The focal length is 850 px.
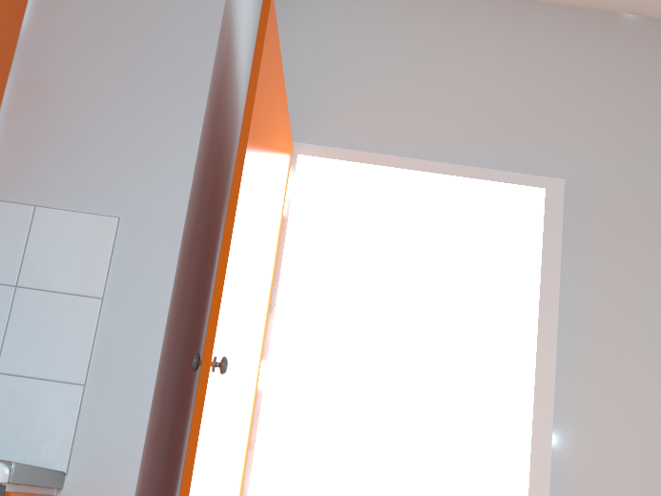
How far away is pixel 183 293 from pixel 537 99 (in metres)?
1.63

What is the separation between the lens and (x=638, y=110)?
3.06 m

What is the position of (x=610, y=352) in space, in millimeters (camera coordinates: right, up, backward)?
(910, -340, -2782)

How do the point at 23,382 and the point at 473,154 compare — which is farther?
the point at 473,154

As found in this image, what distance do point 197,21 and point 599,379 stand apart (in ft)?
5.56

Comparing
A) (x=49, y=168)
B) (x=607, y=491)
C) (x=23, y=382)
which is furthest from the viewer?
(x=607, y=491)

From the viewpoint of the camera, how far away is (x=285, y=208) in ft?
9.24

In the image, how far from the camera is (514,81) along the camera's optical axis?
3.06 m

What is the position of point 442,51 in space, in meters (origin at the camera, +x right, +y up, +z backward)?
(0.40, 0.70, -3.07)

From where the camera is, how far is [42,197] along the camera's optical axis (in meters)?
1.84

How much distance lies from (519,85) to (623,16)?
1.63 feet

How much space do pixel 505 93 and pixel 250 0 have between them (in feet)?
3.25

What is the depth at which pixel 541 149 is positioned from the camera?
9.79ft

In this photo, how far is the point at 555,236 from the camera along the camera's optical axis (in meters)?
2.86

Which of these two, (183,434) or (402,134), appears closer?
(183,434)

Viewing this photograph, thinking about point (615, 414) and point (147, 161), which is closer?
point (147, 161)

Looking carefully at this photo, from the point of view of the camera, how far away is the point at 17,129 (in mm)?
1887

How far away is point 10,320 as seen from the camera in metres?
1.75

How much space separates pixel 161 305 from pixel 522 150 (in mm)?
1636

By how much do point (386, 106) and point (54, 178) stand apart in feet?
4.70

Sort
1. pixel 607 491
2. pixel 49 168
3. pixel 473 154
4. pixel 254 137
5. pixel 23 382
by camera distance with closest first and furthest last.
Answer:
pixel 23 382
pixel 49 168
pixel 254 137
pixel 607 491
pixel 473 154

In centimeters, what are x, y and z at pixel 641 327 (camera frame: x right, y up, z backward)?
(102, -26, -282)

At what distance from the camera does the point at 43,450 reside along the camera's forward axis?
1.68 m
